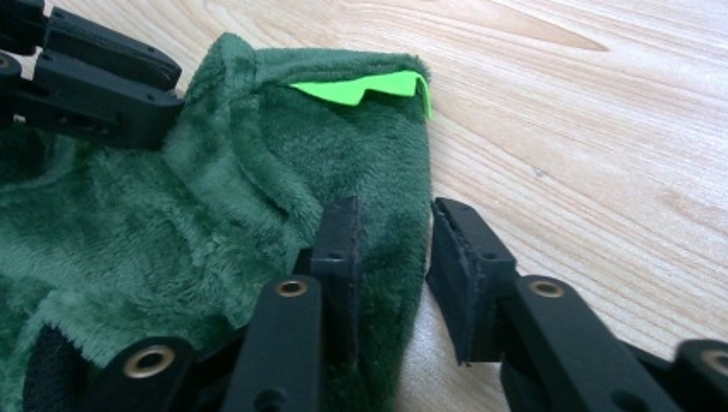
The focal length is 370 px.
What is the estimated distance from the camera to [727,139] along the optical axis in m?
0.117

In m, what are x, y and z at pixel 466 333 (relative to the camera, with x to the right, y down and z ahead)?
(0.020, 0.025, 0.073)

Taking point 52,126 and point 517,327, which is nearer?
point 517,327

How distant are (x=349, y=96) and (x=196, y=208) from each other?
0.052 meters

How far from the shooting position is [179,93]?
0.503 feet

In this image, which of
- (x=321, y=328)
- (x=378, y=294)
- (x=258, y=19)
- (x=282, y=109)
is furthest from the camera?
(x=258, y=19)

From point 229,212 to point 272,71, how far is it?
4.3 centimetres

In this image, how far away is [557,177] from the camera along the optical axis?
4.63 inches

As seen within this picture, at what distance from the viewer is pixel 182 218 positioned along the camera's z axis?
100 millimetres

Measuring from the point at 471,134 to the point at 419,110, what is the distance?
0.100 feet

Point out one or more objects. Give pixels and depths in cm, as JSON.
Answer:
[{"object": "garment", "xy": [172, 224], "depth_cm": 10.0}]

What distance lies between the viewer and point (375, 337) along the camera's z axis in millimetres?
83

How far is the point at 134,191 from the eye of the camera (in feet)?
0.355

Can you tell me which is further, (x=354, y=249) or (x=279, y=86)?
(x=279, y=86)

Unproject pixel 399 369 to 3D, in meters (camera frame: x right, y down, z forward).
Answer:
(0.009, 0.039, 0.089)

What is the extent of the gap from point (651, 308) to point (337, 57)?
0.110 meters

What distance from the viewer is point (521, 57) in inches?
5.58

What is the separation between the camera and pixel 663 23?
0.463 ft
